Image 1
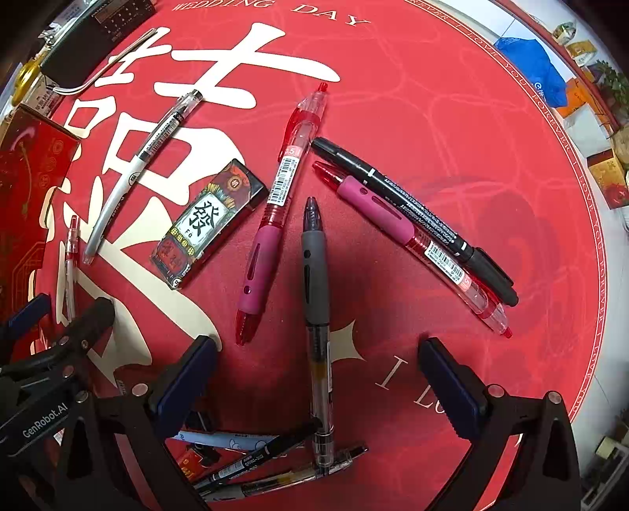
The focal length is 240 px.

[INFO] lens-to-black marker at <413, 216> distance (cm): 19.4
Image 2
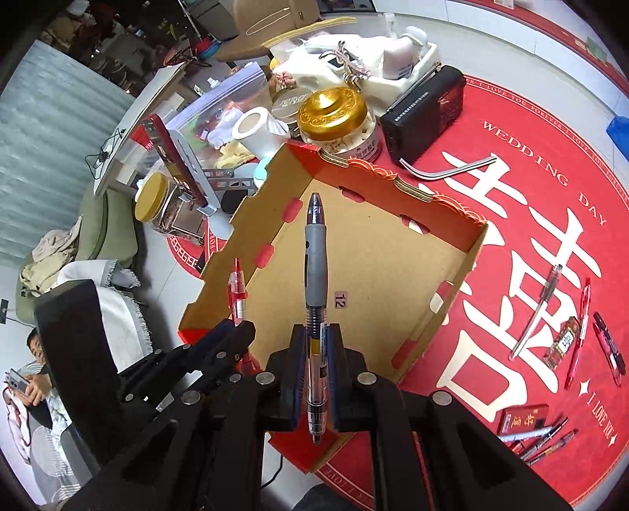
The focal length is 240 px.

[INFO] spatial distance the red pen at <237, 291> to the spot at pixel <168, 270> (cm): 123.9
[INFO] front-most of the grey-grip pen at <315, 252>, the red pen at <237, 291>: grey-grip pen
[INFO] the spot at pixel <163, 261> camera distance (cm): 121.0
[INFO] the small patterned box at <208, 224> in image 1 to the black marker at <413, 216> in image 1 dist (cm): 17.5
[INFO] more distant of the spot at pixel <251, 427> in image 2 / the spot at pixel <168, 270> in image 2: spot at pixel <168, 270> in image 2
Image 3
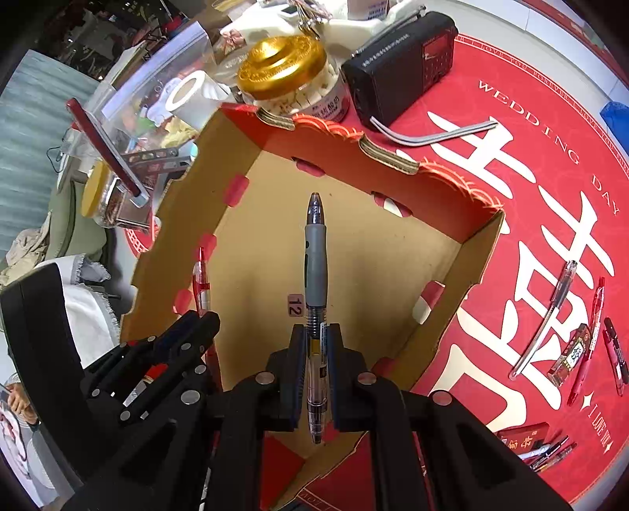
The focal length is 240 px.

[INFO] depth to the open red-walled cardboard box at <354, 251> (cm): 21.6
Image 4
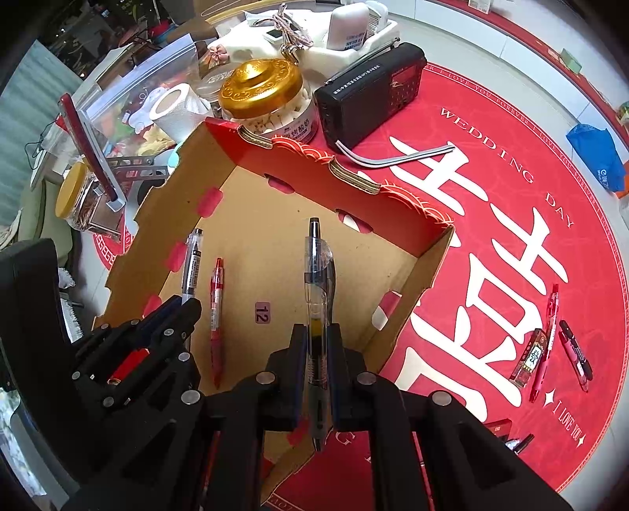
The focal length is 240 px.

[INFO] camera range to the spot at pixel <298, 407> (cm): 7.1
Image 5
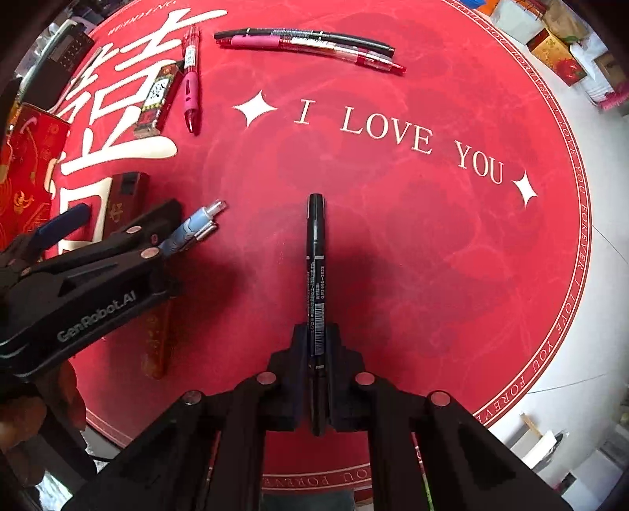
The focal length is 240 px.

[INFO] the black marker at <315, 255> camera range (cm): 11.7
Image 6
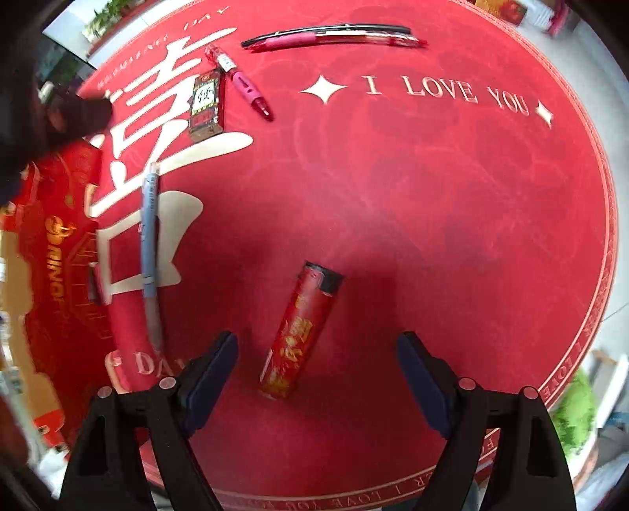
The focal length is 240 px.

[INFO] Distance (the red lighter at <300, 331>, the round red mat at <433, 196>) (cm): 10.7
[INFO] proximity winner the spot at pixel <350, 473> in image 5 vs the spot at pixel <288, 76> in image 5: spot at pixel <288, 76> in image 5
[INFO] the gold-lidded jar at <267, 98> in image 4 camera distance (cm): 18.6
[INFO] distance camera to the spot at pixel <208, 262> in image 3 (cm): 27.2
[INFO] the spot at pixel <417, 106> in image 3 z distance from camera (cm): 20.7
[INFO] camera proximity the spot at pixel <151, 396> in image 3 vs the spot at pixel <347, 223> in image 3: spot at pixel <151, 396> in image 3
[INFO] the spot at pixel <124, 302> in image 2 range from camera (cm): 85.4
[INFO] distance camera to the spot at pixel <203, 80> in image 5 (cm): 12.2
